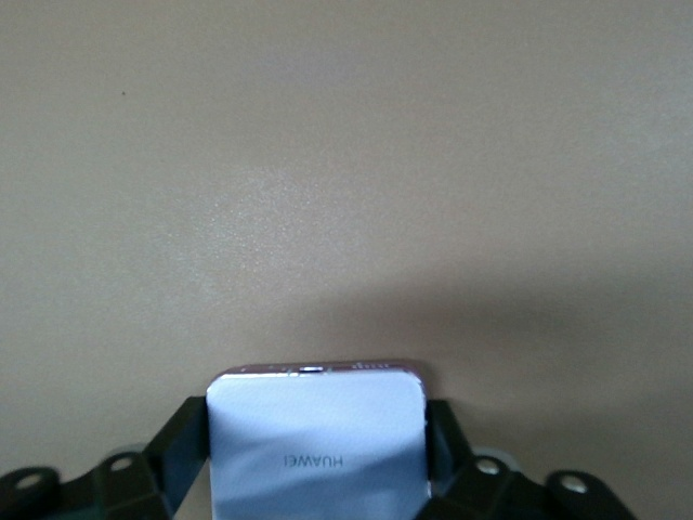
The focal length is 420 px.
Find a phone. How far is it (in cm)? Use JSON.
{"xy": [316, 441], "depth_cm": 13.8}
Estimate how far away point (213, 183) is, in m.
0.16
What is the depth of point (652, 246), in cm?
14.4
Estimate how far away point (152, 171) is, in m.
0.17
